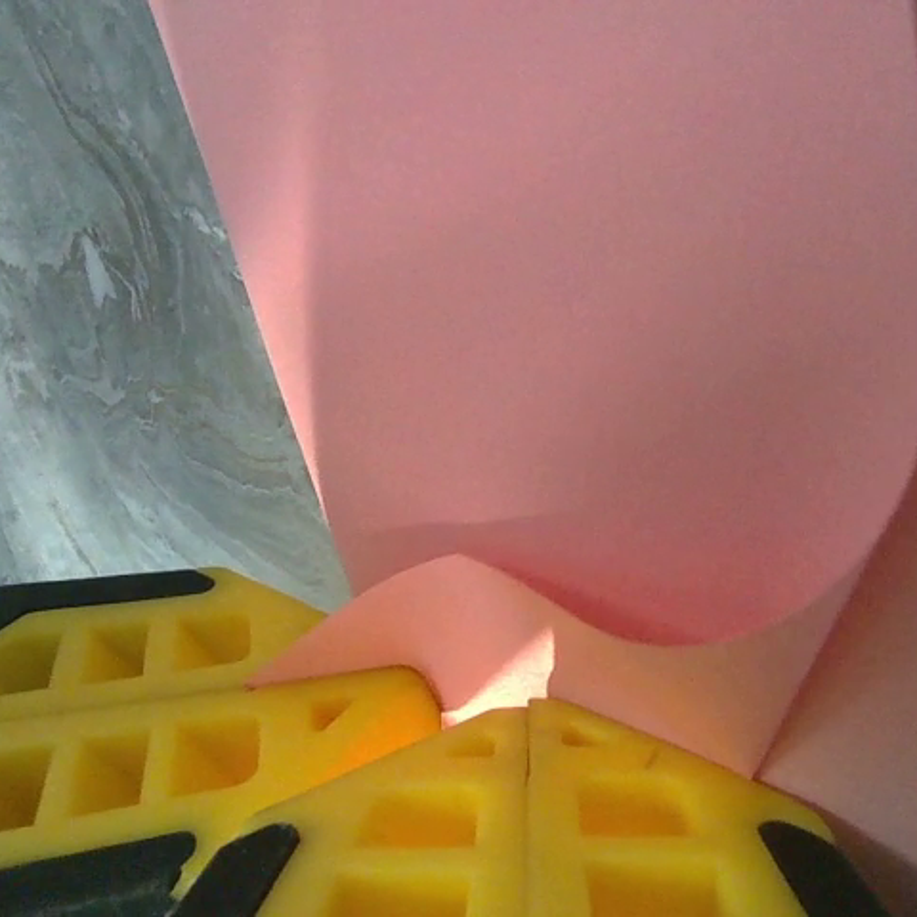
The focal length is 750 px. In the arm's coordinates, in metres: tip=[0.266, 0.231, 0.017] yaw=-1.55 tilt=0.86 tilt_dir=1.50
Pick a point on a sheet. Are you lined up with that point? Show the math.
Sheet: pixel (614, 287)
Spot straight below the gripper: (544, 732)
Error right in the image ~ 0.011 m
Error up in the image ~ 0.057 m
Image right, in the arm's axes = (cos(yaw), sin(yaw)) = (cos(-1.55), sin(-1.55)) = (0.021, -1.000)
Image up, in the arm's axes = (-sin(yaw), cos(yaw)) = (1.000, 0.021)
Move = error right * image right + error up * image up = 0.011 * (0.021, -1.000) + 0.057 * (1.000, 0.021) = (0.057, -0.010) m
Goal = tip + move = (0.266, 0.231) + (0.057, -0.010) = (0.323, 0.221) m
Length of the move = sqrt(0.057**2 + (-0.010)**2) = 0.058 m
Lined up (within 0.02 m)? 0.058 >= 0.02, so no
